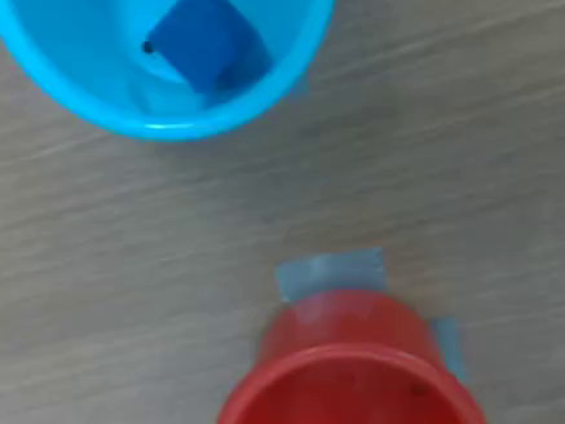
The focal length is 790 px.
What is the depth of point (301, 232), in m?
0.317
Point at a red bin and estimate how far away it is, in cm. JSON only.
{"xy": [349, 385], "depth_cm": 33.0}
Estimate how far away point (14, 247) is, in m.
0.327
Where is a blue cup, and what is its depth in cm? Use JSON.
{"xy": [74, 20], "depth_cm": 25.7}
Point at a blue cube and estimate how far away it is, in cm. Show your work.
Position in the image: (203, 36)
Edge pixels: (171, 10), (235, 67)
Size in pixels = √((235 − 171)² + (67 − 10)²) = 86 px
Physical size ≈ 2.8 cm
Distance from the camera = focal length × physical size ÷ size in pixels = 790 × 2.8 ÷ 86 = 25.7 cm
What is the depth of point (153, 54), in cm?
29.0
